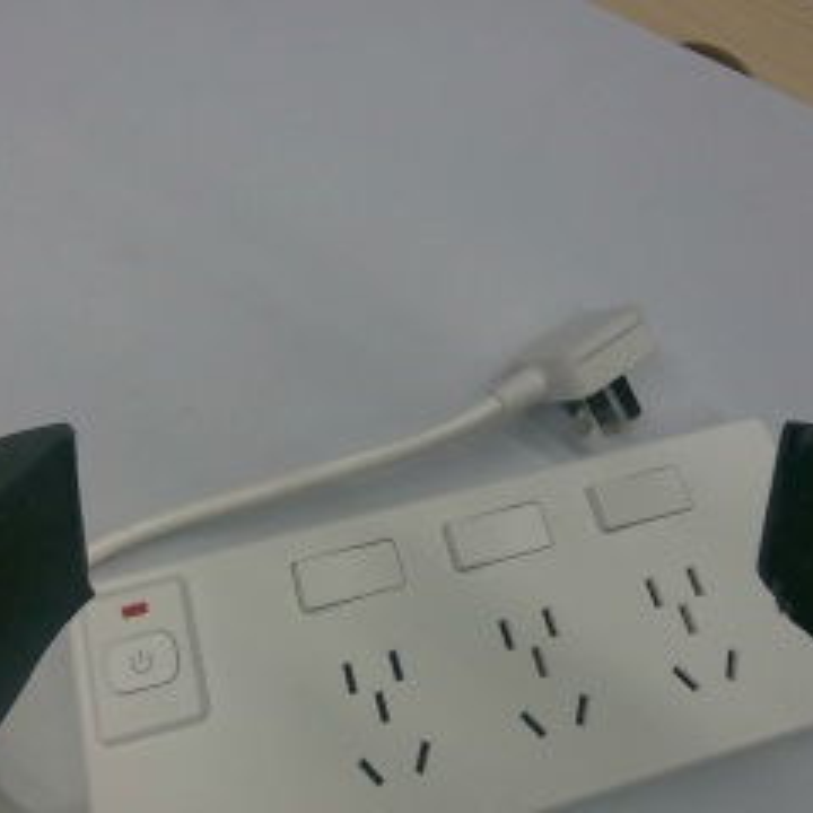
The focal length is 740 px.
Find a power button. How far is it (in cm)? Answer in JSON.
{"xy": [140, 658], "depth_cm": 19.1}
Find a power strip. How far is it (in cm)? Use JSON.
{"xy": [509, 645], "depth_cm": 19.8}
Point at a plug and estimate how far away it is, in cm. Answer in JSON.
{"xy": [584, 357], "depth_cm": 21.8}
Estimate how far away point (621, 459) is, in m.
0.218
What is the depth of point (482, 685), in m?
0.194
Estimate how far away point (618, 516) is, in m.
0.209
